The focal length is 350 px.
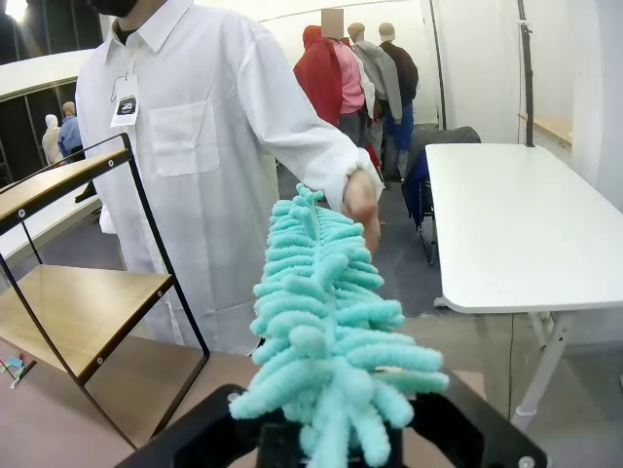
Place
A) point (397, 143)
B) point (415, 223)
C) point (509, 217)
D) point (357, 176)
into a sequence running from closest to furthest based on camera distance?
point (357, 176), point (509, 217), point (415, 223), point (397, 143)

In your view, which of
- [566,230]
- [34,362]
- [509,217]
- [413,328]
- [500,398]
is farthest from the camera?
[413,328]

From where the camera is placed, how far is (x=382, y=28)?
2.818 metres

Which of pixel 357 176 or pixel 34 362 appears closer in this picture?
pixel 357 176

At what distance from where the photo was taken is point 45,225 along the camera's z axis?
1446 millimetres

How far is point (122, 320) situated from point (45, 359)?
0.117m

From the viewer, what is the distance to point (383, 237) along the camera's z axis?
8.333ft

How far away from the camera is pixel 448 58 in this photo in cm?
281.2

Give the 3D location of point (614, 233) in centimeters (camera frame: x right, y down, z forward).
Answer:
(75.4, -2.2, 63.9)

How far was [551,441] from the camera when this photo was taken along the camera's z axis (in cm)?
94.8

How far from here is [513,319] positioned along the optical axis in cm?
158.1

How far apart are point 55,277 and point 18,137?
685.3cm

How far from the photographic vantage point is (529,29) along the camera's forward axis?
1.129m

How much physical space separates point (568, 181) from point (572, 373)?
870mm

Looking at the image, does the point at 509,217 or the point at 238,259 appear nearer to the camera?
the point at 238,259

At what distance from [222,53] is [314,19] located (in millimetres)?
5109

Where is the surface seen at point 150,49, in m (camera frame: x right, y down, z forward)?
(-0.298, -0.357, 0.535)

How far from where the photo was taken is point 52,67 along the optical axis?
482.7cm

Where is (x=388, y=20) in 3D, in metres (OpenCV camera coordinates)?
(1.157, -3.302, 4.444)

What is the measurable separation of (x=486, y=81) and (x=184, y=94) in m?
3.215

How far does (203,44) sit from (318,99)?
168.4 cm

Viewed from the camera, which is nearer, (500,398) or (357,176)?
(357,176)

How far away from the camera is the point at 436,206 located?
908 millimetres
